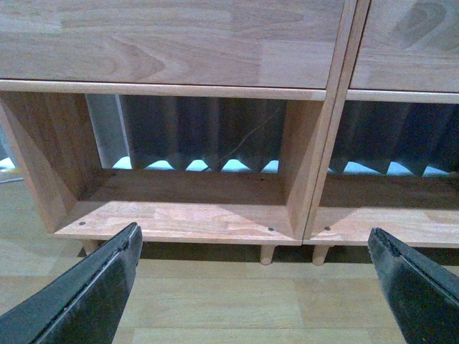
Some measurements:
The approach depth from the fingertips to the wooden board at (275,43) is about 0.395 metres.
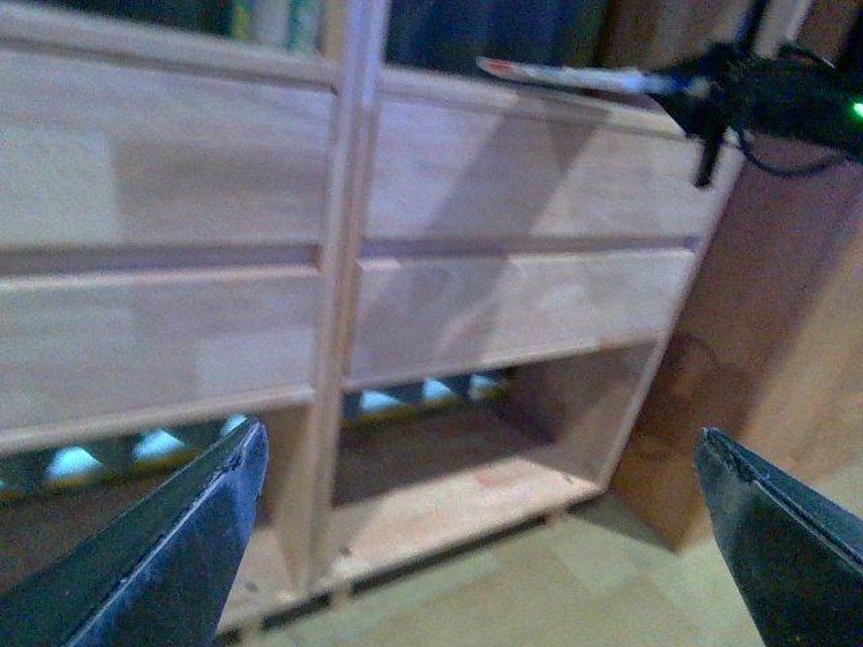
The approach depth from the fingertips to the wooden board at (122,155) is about 0.321 metres.
